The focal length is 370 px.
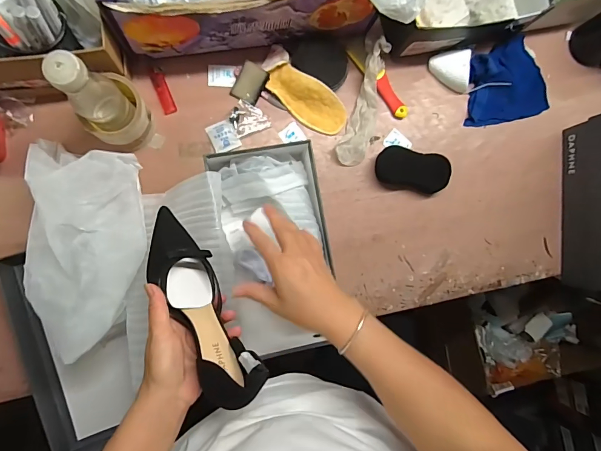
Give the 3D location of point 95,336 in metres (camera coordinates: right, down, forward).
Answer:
(-0.247, 0.133, 0.448)

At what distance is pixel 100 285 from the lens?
1.522 feet

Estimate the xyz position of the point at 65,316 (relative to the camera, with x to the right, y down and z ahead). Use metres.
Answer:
(-0.276, 0.107, 0.436)

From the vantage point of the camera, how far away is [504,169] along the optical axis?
2.230ft

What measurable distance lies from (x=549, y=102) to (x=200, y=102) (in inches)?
25.44

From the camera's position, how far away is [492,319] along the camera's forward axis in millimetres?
1018

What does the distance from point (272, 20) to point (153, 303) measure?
42.9 centimetres

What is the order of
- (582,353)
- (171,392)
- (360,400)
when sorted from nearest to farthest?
(171,392) < (360,400) < (582,353)

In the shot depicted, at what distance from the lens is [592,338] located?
3.600ft

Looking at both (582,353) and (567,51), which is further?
(582,353)

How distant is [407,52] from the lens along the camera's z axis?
2.103ft

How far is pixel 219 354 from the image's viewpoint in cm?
40.3

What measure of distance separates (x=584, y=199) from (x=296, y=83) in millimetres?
536

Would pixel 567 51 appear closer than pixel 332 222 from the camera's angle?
No

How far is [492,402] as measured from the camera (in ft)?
4.92

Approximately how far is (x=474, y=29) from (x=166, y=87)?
513 millimetres

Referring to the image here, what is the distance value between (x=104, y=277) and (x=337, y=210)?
0.36 meters

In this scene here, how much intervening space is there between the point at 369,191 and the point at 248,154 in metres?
0.23

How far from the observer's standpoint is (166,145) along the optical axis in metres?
0.60

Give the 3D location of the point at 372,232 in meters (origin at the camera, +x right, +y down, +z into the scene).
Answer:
(0.124, 0.012, 0.646)

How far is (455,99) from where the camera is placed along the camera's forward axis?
2.224 feet

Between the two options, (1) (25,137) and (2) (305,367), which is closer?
(1) (25,137)

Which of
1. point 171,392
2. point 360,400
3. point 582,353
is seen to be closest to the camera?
point 171,392
